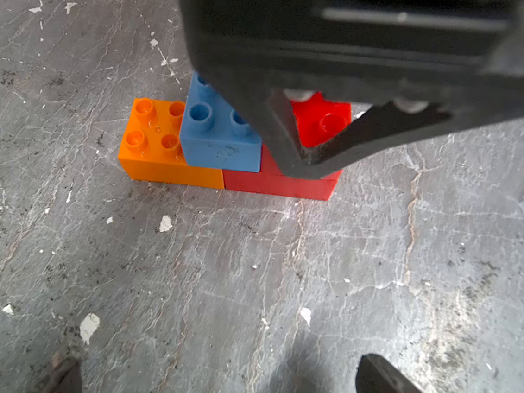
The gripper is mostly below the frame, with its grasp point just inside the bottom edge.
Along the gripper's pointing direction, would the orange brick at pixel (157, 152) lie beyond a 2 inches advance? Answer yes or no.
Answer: Yes
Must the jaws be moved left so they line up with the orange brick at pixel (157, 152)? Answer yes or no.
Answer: Yes
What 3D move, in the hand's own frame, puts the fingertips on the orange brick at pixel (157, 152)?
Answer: Left: 1.1 inches; up: 1.7 inches; forward: 2.9 inches
